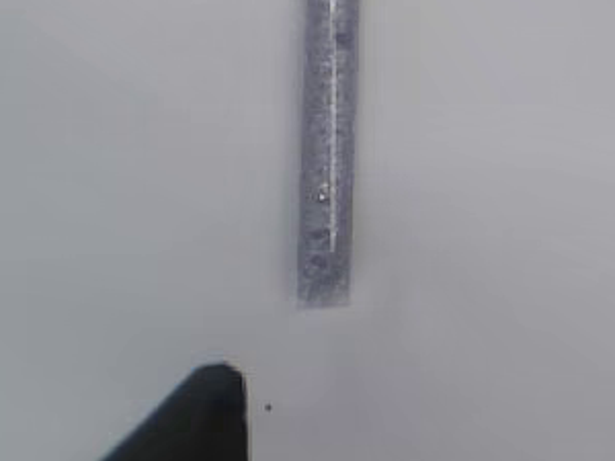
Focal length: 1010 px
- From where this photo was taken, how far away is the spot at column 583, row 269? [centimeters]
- 28.0 centimeters
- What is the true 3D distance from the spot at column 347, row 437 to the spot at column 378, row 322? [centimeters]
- 3.3 centimeters
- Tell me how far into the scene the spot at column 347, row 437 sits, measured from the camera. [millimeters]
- 284 millimeters
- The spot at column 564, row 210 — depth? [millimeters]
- 277 millimeters
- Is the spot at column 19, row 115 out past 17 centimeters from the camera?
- yes
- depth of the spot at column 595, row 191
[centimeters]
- 27.7 centimeters
